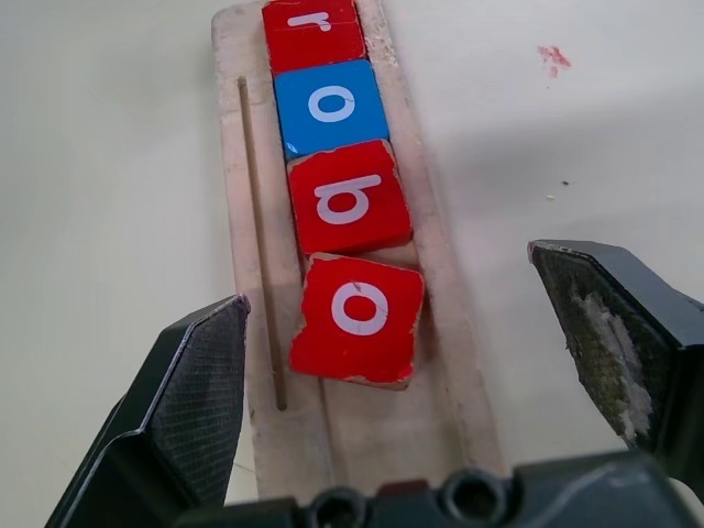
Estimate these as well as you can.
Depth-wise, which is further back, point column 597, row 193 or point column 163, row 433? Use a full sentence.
Checking point column 597, row 193 against point column 163, row 433, the farther from the camera turns out to be point column 597, row 193.
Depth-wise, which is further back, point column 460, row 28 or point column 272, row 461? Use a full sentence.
Checking point column 460, row 28 against point column 272, row 461, the farther from the camera turns out to be point column 460, row 28.
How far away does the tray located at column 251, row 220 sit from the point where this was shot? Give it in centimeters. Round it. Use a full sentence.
The distance from the camera to the tray located at column 251, row 220 comes out to 12 centimetres.
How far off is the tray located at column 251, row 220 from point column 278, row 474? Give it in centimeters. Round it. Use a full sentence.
The straight-line distance between point column 278, row 474 and the tray located at column 251, row 220 is 7 centimetres.
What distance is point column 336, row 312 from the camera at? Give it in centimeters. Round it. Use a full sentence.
Point column 336, row 312 is at a depth of 11 centimetres.
